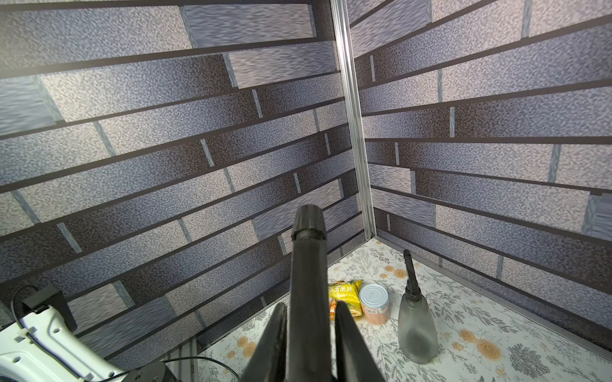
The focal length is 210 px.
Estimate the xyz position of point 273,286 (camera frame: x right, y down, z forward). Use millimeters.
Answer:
(-125, 311, 765)

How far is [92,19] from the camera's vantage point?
1.377ft

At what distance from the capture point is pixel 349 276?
0.738m

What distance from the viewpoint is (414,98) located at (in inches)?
23.40

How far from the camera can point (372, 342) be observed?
53.2 centimetres

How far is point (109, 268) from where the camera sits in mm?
514

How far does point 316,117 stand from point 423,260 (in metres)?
0.581

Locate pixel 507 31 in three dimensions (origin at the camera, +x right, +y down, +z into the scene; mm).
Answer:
(377, -286, 407)

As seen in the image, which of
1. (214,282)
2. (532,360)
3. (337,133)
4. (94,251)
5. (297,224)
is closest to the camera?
(297,224)

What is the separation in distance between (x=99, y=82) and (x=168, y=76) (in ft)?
0.415

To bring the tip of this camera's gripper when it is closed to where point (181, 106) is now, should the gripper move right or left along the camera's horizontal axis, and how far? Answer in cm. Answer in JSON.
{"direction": "left", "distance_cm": 31.3}

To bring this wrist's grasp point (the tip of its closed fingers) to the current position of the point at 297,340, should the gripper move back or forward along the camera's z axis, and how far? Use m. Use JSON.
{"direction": "back", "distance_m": 0.028}

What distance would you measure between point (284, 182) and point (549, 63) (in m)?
0.629

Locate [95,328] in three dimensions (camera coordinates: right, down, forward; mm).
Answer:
(-523, 309, 523)

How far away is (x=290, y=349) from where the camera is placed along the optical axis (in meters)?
0.067

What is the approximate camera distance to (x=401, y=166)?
2.329ft

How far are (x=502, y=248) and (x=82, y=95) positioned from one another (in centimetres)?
100.4

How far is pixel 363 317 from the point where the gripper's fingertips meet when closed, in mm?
583

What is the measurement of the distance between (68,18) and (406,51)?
735 mm

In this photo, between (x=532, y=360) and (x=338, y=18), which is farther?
(x=338, y=18)

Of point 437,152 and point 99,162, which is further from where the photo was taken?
point 437,152

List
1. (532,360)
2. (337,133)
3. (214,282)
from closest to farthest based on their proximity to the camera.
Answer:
(532,360) < (214,282) < (337,133)

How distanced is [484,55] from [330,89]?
41.4 cm

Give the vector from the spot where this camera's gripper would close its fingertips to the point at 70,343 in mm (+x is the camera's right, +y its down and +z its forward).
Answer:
(-294, 122, 168)

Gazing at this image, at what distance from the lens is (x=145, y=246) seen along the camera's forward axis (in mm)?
542

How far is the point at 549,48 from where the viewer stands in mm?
372

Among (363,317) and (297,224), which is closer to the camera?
(297,224)
